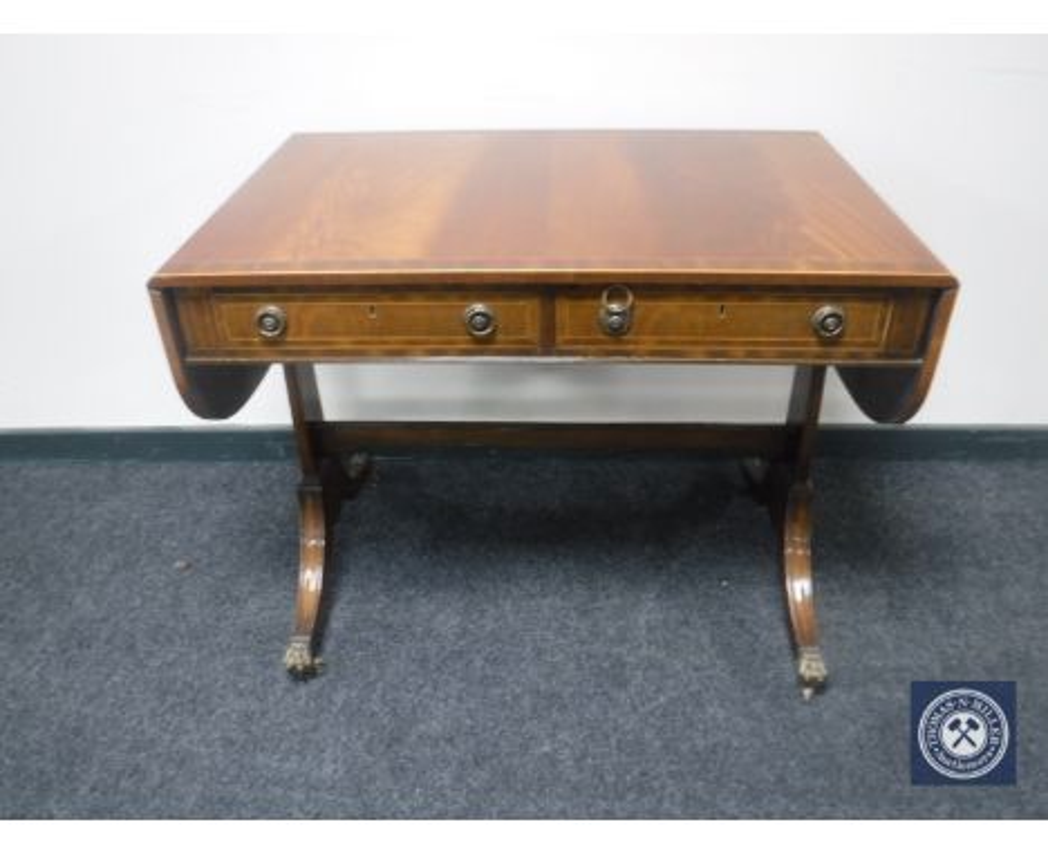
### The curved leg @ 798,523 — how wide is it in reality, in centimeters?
~5.2 cm

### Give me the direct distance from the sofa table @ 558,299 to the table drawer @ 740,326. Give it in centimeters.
~21.5 cm

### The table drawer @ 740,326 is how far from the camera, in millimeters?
~1399 mm

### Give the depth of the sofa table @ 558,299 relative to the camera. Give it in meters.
~1.390 m

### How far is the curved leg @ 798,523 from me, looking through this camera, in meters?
~1.842 m

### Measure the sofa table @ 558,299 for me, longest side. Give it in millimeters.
~957 mm

